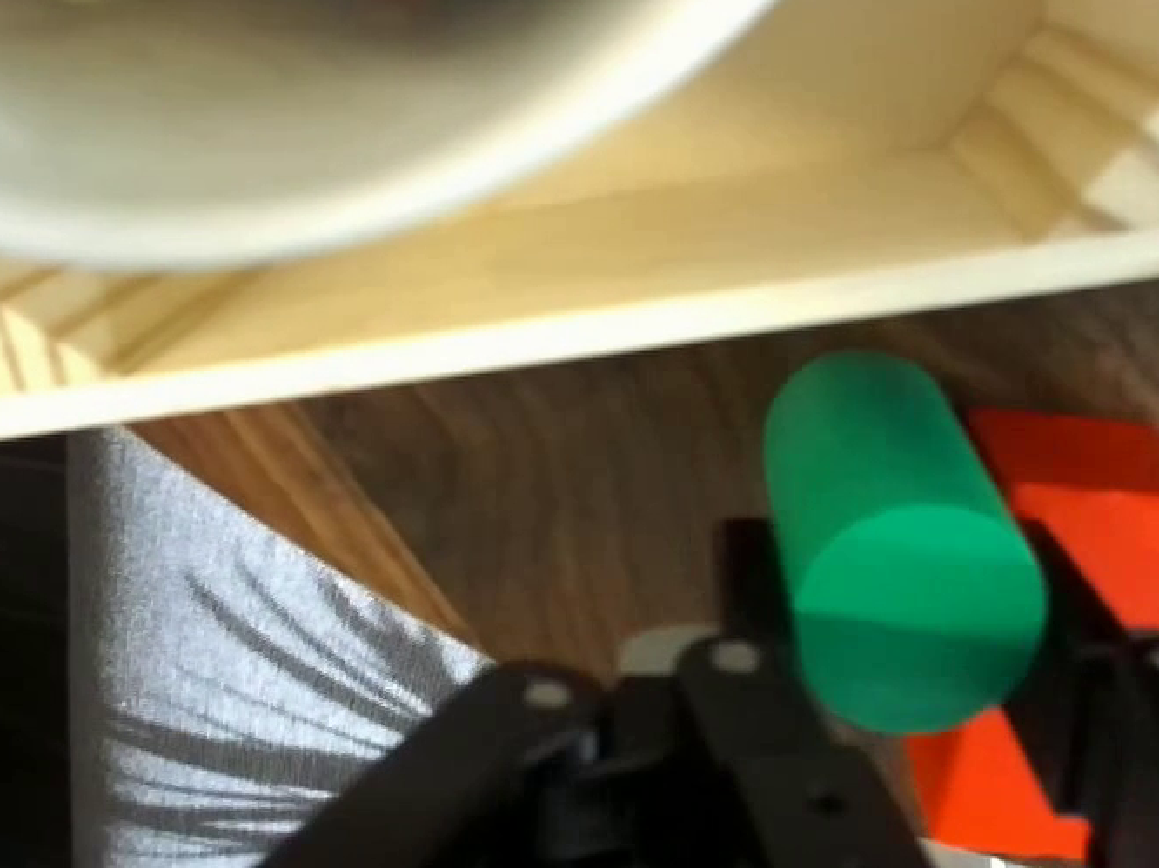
(1) Moving leftward in the image from the green cylinder at (909, 566), is the gripper heading toward or away from the red block at (1095, 479)?
Solution: away from
(2) Looking through the back of a transparency of this image, is the red block at (1095, 479) on the right or left of the green cylinder at (909, 566)?
Solution: left
